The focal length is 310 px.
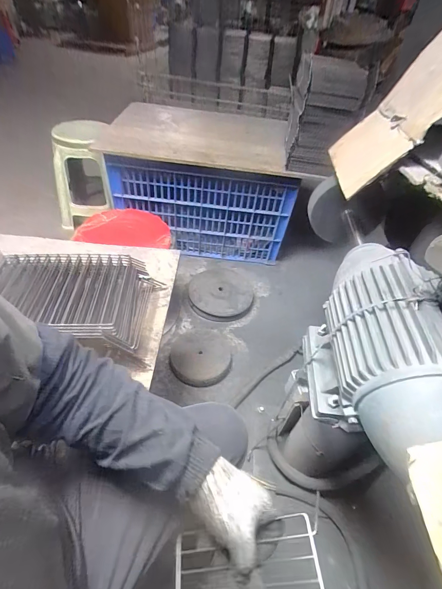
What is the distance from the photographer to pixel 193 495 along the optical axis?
359 mm

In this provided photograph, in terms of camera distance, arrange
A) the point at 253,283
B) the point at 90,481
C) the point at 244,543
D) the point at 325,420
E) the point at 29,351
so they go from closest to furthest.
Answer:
the point at 29,351
the point at 244,543
the point at 90,481
the point at 325,420
the point at 253,283

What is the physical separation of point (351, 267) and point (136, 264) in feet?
1.419

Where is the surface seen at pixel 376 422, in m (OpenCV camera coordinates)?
(0.209, 0.171, 0.418)

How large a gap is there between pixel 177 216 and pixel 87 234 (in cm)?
48.5

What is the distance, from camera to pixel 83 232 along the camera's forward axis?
3.459 feet

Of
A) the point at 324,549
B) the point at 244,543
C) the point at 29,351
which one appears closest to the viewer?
the point at 29,351

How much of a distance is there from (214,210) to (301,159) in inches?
16.82

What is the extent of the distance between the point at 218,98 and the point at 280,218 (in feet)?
4.217

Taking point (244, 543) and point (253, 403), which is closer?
point (244, 543)

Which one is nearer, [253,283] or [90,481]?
[90,481]

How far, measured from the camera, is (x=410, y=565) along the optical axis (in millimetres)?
743

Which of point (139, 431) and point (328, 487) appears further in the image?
point (328, 487)

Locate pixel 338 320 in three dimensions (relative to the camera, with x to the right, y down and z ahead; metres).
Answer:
(0.201, 0.044, 0.532)

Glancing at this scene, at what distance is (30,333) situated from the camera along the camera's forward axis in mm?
319

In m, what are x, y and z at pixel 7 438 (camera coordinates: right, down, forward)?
(-0.215, 0.146, 0.314)

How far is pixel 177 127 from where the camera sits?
4.637ft

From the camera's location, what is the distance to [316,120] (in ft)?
3.813

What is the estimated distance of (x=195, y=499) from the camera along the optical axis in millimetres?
360

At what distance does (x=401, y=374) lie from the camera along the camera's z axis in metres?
0.411

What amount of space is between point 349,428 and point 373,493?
457mm

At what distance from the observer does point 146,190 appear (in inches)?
52.91

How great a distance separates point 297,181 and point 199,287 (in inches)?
24.28
